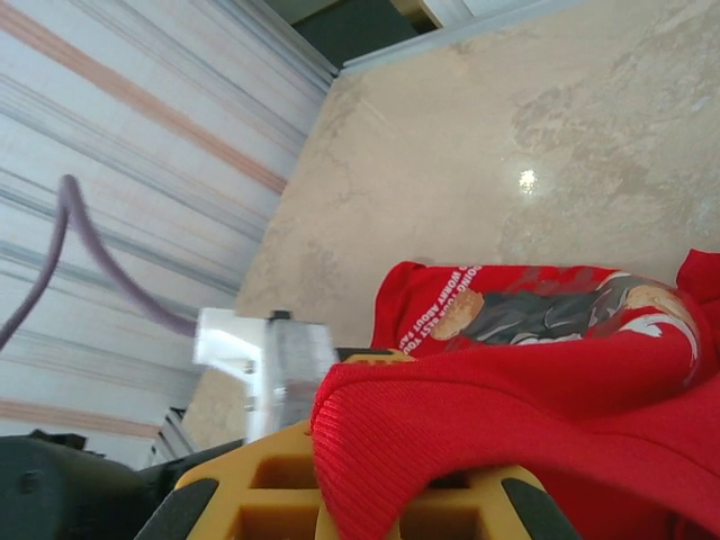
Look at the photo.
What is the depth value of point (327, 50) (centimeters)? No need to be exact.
The camera is 284 cm from point (327, 50).
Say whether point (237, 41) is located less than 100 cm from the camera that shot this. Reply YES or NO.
YES
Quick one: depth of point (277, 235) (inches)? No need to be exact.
Close to 31 in.
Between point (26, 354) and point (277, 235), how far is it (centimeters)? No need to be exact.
Around 43 cm.
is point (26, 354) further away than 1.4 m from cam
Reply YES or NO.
NO
